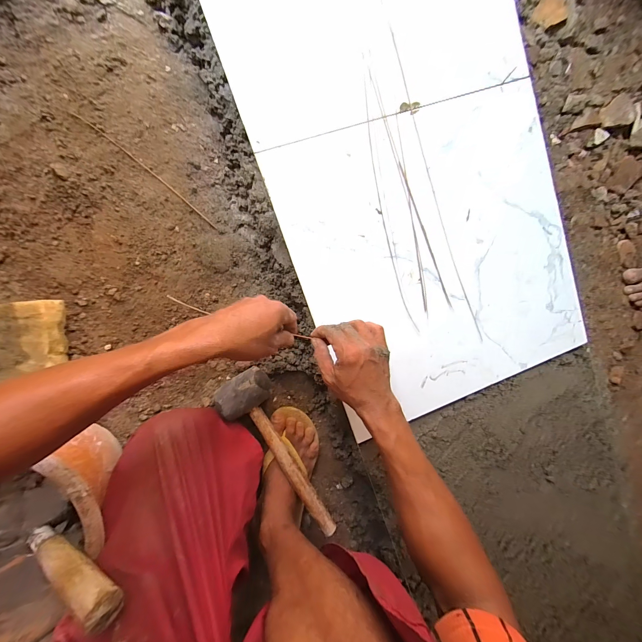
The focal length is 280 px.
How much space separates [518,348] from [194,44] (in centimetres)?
74.4

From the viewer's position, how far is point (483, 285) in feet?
1.667

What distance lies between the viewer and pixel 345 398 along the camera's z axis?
1.112 feet

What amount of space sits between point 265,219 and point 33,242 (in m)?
0.358

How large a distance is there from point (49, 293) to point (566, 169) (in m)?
0.996

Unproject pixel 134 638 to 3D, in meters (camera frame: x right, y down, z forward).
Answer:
(-0.185, 0.315, 0.278)

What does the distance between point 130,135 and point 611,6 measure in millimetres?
960

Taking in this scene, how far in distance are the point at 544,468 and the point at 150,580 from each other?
2.274 ft

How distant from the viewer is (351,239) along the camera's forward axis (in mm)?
467

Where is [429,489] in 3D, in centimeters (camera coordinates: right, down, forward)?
(11.9, 18.5, 30.8)

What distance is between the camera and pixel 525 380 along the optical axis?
53.9cm

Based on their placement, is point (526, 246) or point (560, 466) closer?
point (526, 246)

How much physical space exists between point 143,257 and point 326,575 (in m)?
0.497

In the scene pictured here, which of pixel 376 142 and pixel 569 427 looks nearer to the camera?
pixel 376 142

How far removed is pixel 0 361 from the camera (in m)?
0.399

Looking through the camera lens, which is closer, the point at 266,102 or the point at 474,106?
the point at 266,102

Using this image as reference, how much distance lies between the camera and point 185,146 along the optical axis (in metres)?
0.458

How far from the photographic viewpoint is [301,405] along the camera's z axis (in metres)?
0.531

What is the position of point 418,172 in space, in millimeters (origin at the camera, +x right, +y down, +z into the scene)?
(164, -250, 471)

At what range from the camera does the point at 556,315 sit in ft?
1.770

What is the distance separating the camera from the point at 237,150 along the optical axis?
0.451m
